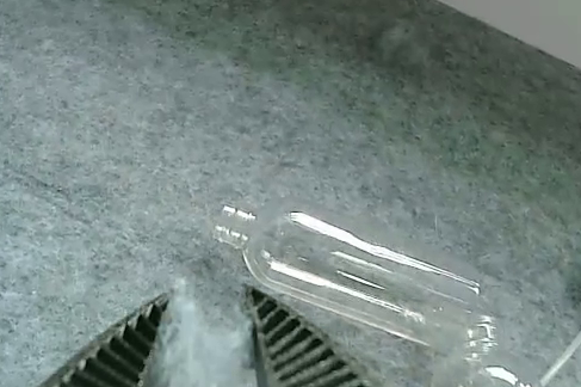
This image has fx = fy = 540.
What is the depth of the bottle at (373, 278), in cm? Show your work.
Actual size: about 13.3 cm
Edges: (220, 216), (474, 320)
Apparent size = sqrt((474 - 220)^2 + (320 - 216)^2) = 274 px
Depth = focal length * actual size / apparent size = 540 * 13.3 / 274 = 26.2 cm
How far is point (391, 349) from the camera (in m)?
0.244
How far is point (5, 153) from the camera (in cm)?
25.3
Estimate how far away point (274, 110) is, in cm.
30.6
